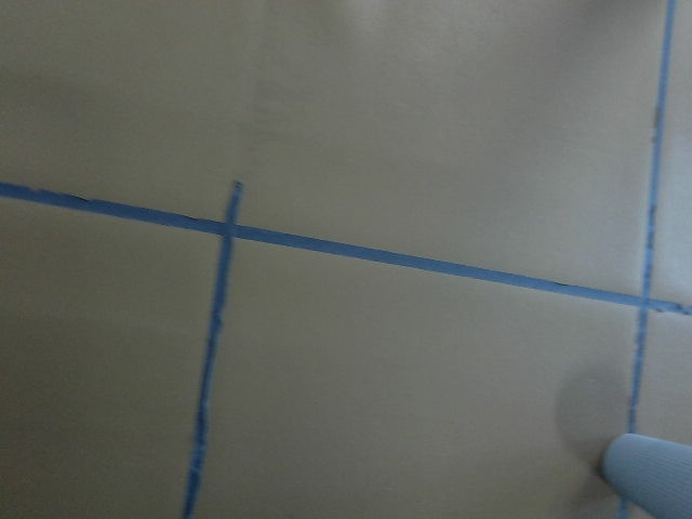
the surface at (431, 252) distance from lens:
17.0 inches
camera depth of the surface at (244, 289):
15.3 inches
depth at the surface at (562, 151):
18.5 inches
